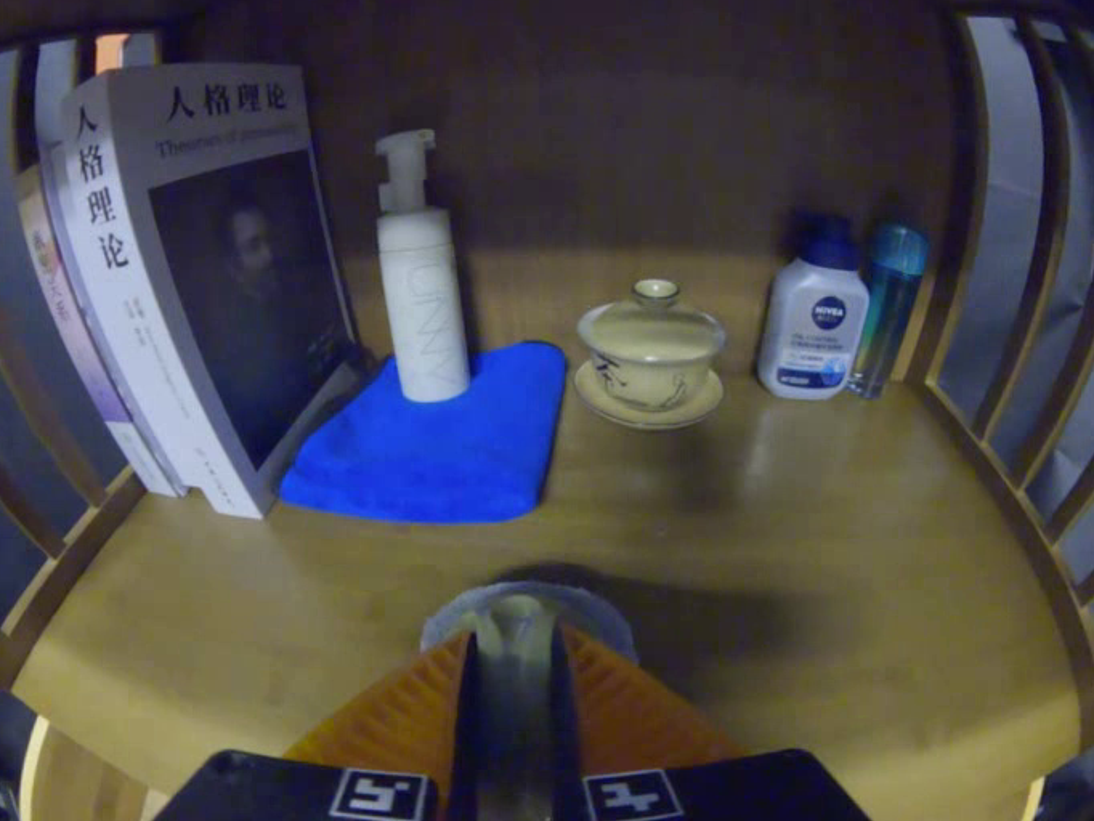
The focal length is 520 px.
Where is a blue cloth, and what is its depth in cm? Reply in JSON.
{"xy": [409, 461], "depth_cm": 24.7}
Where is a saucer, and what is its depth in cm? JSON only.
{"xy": [652, 420], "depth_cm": 27.9}
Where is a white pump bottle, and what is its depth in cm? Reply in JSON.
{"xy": [417, 252], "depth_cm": 25.9}
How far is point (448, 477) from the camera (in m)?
0.24
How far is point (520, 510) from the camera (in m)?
0.24
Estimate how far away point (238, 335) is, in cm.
21.8
